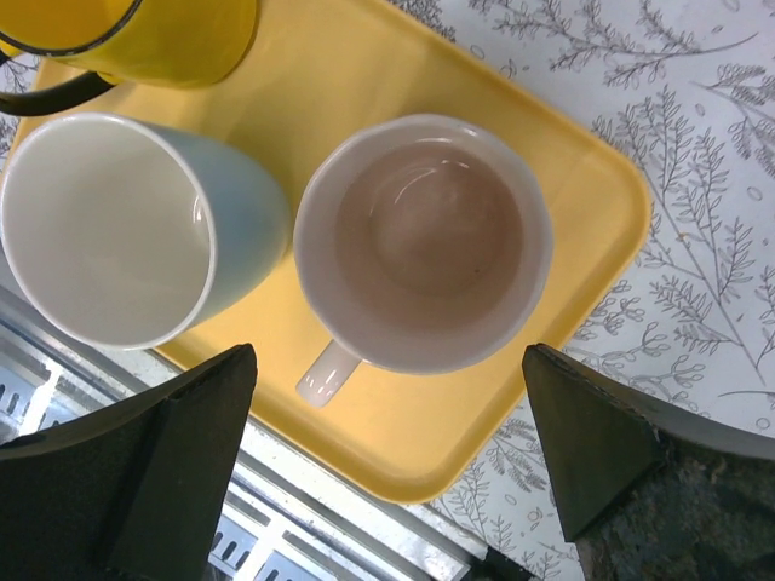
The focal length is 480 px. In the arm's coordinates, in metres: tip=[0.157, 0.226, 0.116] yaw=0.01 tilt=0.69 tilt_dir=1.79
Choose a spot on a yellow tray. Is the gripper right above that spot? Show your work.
Yellow tray: at (332, 67)
Where the gripper would land: (419, 304)
Error right in the image ≈ -0.047 m
Error up in the image ≈ 0.113 m
Image right, in the arm's axes = (cos(yaw), sin(yaw)) = (cos(0.01), sin(0.01)) = (1.000, 0.010)
Image up, in the arm's axes = (-sin(yaw), cos(yaw)) = (-0.010, 1.000)
Move = error right * image right + error up * image up = -0.047 * (1.000, 0.010) + 0.113 * (-0.010, 1.000) = (-0.048, 0.113) m
New position = tip + move = (0.157, 0.226) + (-0.048, 0.113) = (0.109, 0.339) m
Length of the move = sqrt((-0.048)^2 + 0.113^2) = 0.123 m
Lined up (within 0.02 m)? 0.123 >= 0.02, so no
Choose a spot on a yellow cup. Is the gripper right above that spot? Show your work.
Yellow cup: at (167, 42)
Where the gripper would land: (419, 304)
Error right in the image ≈ -0.096 m
Error up in the image ≈ 0.110 m
Image right, in the arm's axes = (cos(yaw), sin(yaw)) = (cos(0.01), sin(0.01)) = (1.000, 0.010)
Image up, in the arm's axes = (-sin(yaw), cos(yaw)) = (-0.010, 1.000)
Move = error right * image right + error up * image up = -0.096 * (1.000, 0.010) + 0.110 * (-0.010, 1.000) = (-0.097, 0.109) m
New position = tip + move = (0.157, 0.226) + (-0.097, 0.109) = (0.060, 0.335) m
Length of the move = sqrt((-0.097)^2 + 0.109^2) = 0.146 m
Lined up (within 0.02 m)? 0.146 >= 0.02, so no
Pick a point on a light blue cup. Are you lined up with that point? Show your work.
Light blue cup: at (141, 226)
Where the gripper would land: (419, 304)
Error right in the image ≈ -0.124 m
Error up in the image ≈ 0.037 m
Image right, in the arm's axes = (cos(yaw), sin(yaw)) = (cos(0.01), sin(0.01)) = (1.000, 0.010)
Image up, in the arm's axes = (-sin(yaw), cos(yaw)) = (-0.010, 1.000)
Move = error right * image right + error up * image up = -0.124 * (1.000, 0.010) + 0.037 * (-0.010, 1.000) = (-0.124, 0.036) m
New position = tip + move = (0.157, 0.226) + (-0.124, 0.036) = (0.033, 0.262) m
Length of the move = sqrt((-0.124)^2 + 0.036^2) = 0.129 m
Lined up (within 0.02 m)? 0.129 >= 0.02, so no
